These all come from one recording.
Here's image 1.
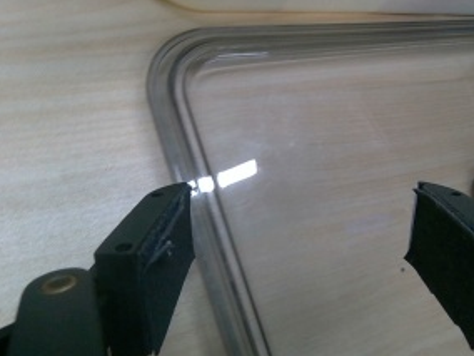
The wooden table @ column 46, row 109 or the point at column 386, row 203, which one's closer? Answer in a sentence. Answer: Of the wooden table @ column 46, row 109 and the point at column 386, row 203, the one nearer the lens is the wooden table @ column 46, row 109.
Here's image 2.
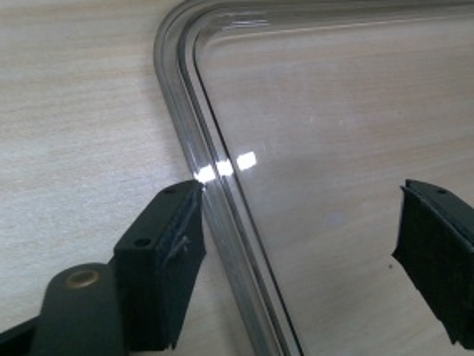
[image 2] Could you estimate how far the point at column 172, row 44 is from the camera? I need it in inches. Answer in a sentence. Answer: Measured from the camera, the point at column 172, row 44 is 4.7 inches away.
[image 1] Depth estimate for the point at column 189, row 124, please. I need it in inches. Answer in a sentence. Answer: The distance between the lens and the point at column 189, row 124 is 5.1 inches.
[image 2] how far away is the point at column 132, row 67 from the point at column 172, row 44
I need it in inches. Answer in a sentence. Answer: The 3D distance between the point at column 172, row 44 and the point at column 132, row 67 comes to 0.6 inches.
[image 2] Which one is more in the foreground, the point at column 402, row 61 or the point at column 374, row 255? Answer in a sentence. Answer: The point at column 402, row 61 and the point at column 374, row 255 differ in depth, and the closer of them is the point at column 374, row 255.
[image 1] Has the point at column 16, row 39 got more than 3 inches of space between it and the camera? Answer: yep
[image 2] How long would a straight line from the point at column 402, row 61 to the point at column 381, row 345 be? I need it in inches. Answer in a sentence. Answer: From the point at column 402, row 61 to the point at column 381, row 345 it is 4.6 inches.
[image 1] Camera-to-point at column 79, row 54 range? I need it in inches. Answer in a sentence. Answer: Looking through the camera, the point at column 79, row 54 is about 4.9 inches away.
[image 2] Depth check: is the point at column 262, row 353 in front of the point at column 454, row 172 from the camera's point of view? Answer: yep
